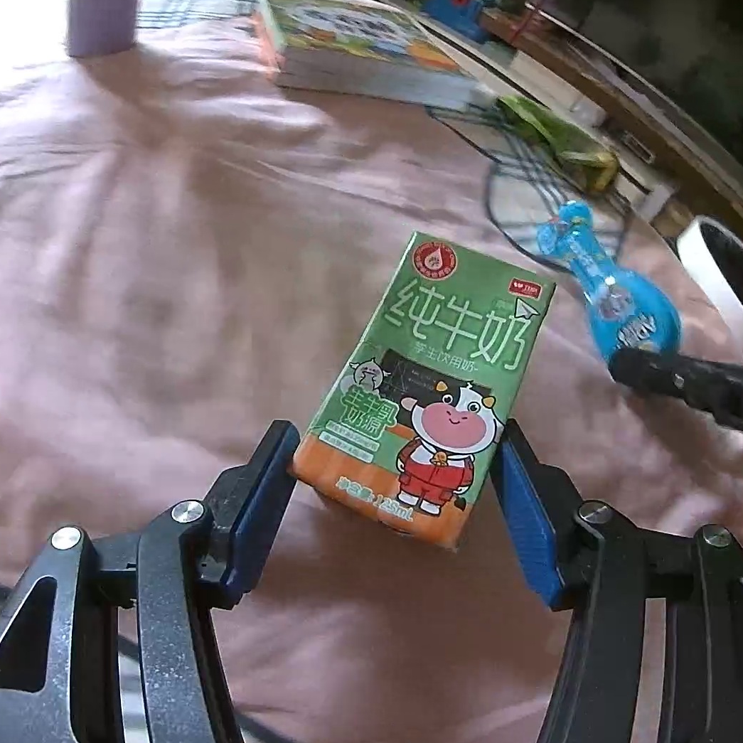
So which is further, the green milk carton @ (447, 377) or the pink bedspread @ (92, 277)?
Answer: My answer is the pink bedspread.
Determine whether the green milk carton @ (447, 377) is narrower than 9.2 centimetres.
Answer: yes
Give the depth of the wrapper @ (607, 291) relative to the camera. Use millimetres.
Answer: It's roughly 205 millimetres from the lens.
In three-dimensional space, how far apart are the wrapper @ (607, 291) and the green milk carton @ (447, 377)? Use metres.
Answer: About 0.139 metres apart.
